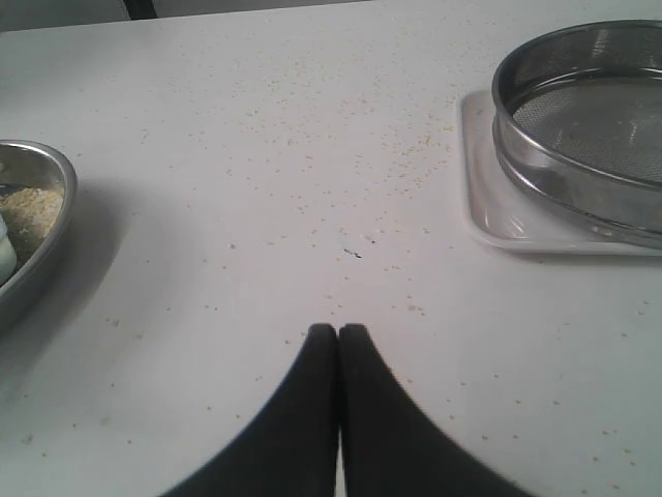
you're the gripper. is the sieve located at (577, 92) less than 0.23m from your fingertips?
nope

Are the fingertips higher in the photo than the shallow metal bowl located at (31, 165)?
Nope.

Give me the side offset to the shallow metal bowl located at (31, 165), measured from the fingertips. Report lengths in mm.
Around 230mm to the left.

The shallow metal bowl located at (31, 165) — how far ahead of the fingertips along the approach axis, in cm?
About 28.4cm.

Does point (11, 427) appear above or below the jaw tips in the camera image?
Point (11, 427) appears below the jaw tips in the camera image.

